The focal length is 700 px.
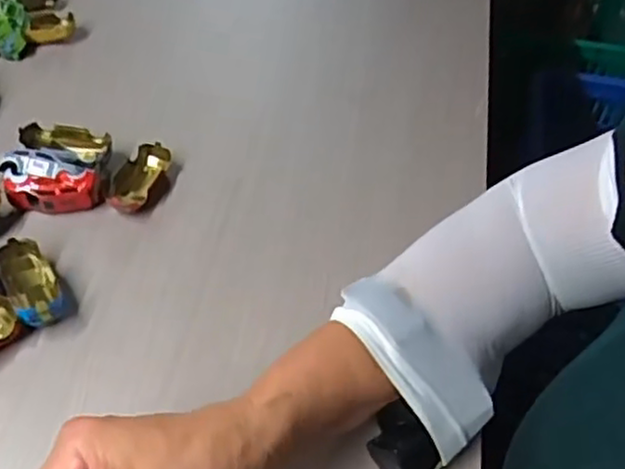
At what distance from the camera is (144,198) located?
1.673 feet

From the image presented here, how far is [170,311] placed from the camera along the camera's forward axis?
0.453 m

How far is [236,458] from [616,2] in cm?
134.6

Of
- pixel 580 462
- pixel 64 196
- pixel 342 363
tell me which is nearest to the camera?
pixel 580 462

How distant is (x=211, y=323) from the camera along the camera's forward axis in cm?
44.9

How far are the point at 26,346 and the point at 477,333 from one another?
0.274 metres

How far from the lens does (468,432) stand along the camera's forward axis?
37.7cm

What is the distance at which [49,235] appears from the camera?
491 mm

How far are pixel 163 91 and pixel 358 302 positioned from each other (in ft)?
1.276

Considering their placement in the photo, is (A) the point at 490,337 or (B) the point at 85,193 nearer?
(A) the point at 490,337

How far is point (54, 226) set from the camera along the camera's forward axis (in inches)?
19.58

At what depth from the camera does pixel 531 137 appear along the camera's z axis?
1120 millimetres

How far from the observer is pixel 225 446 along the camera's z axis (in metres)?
0.309

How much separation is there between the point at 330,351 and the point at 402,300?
0.173 ft

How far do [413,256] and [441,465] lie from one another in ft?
0.384

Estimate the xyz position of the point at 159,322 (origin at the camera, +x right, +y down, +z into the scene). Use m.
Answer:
(-0.099, 0.057, 0.450)

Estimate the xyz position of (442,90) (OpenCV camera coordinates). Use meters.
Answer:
(0.114, -0.126, 0.611)

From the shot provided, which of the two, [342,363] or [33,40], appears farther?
[33,40]

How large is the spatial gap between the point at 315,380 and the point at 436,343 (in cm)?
7.3

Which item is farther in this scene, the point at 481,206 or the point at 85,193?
the point at 85,193

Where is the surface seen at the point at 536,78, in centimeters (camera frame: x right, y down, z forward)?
(34.2, -23.8, 106.1)

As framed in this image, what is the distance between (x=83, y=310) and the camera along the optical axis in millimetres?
456

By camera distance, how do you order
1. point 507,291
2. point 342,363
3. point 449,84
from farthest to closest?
point 449,84
point 507,291
point 342,363
